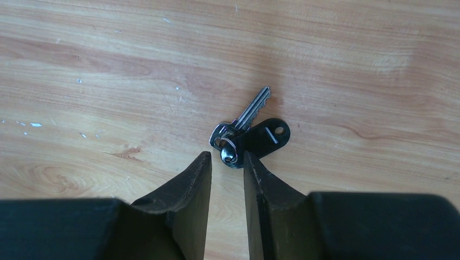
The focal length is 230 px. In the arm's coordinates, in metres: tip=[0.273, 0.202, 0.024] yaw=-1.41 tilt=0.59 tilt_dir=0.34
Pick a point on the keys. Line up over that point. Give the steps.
Keys: at (250, 121)
Where the gripper would land: (219, 154)
Error right in the picture ≈ 0.020 m
Error up in the picture ≈ 0.021 m
Picture right, in the arm's axes = (cos(yaw), sin(yaw)) = (cos(-1.41), sin(-1.41)) = (0.160, -0.987)
Picture up, in the arm's axes = (-sin(yaw), cos(yaw)) = (0.987, 0.160)
Move = error right * picture right + error up * picture up = 0.020 * (0.160, -0.987) + 0.021 * (0.987, 0.160) = (0.024, -0.016) m
Target = tip + move = (0.273, 0.202) + (0.024, -0.016) = (0.297, 0.186) m
Distance to move = sqrt(0.024^2 + (-0.016)^2) = 0.029 m
Lined up already (within 0.02 m)? 0.029 >= 0.02, so no
